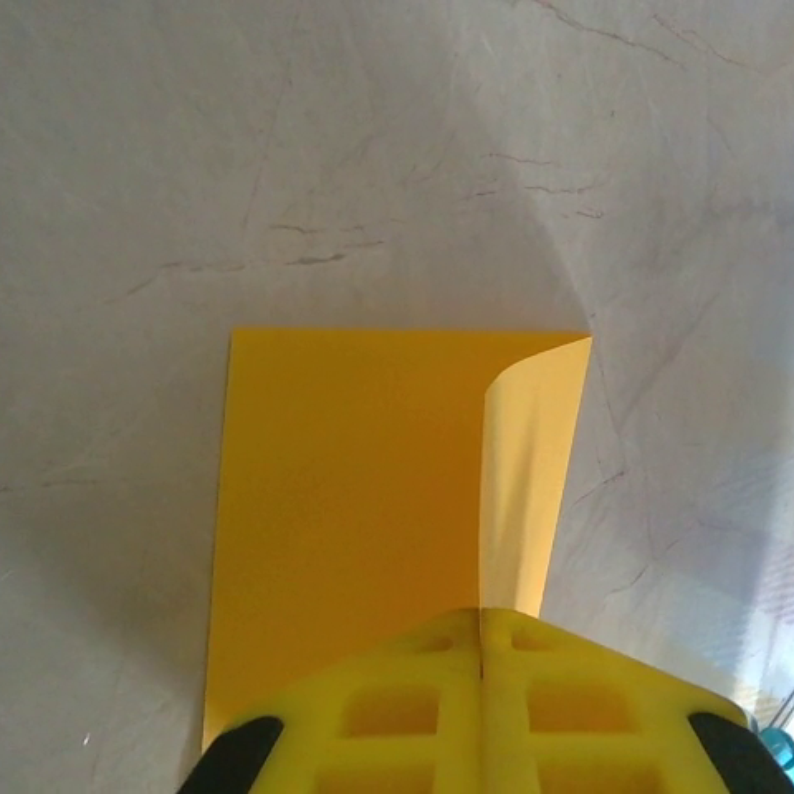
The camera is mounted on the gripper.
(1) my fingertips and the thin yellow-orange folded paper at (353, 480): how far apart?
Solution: 33 mm
